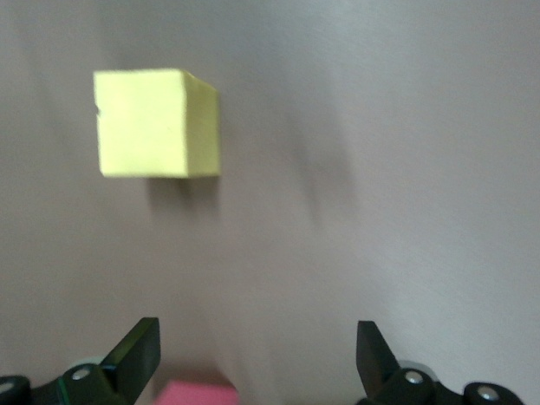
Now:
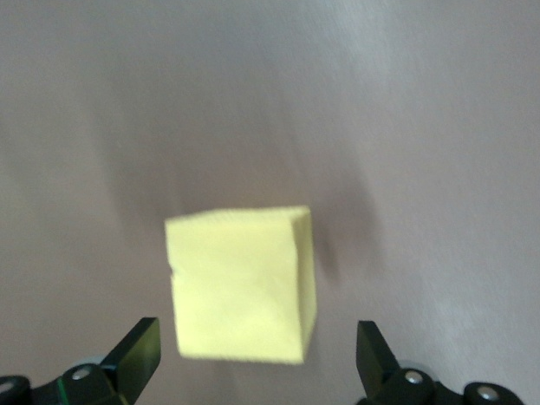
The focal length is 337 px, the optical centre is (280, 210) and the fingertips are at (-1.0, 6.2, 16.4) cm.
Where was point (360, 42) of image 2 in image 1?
out of view
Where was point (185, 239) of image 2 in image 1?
[107, 85]
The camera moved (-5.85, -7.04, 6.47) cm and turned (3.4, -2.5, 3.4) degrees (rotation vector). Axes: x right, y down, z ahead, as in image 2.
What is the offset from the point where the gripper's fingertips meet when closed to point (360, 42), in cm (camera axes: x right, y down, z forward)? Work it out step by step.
In image 1: out of view, so can't triangulate
Depth ~ 18.2 cm
Right of the camera = (x - centre x) * depth / focal length = (360 - 280) * 18.2 / 337 = 4.3 cm
Down from the camera = (y - centre y) * depth / focal length = (42 - 210) * 18.2 / 337 = -9.1 cm
Offset = (right, down, depth) - fingertips = (4.3, -9.1, 18.2) - (-1.0, 6.2, 16.4) = (5.3, -15.3, 1.8) cm
Between the fingers? no
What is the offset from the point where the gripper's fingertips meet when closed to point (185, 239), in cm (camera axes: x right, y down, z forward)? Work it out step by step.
In image 1: (107, 85)
Lens distortion: small
Without the rotation = (107, 85) rotated by (-3.4, 2.5, -3.4) degrees = (122, 119)
Disparity in y = 119 - 239 = -120 px
Pixels from centre = 119 - 210 = -91 px
Depth = (focal length * move down - pixels from centre * move ahead) / disparity = (337 * (-7.04) - (-91) * 6.47) / (-120) = (-2372.48 - (-588.77)) / (-120) = -1783.71 / (-120) = 14.9 cm
Right of the camera = (x - centre x) * depth / focal length = (185 - 280) * 14.9 / 337 = -4.2 cm
Down from the camera = (y - centre y) * depth / focal length = (239 - 210) * 14.9 / 337 = 1.3 cm
Offset = (right, down, depth) - fingertips = (-4.2, 1.3, 14.9) - (-1.0, 6.2, 16.4) = (-3.2, -4.9, -1.5) cm
Between the fingers? no
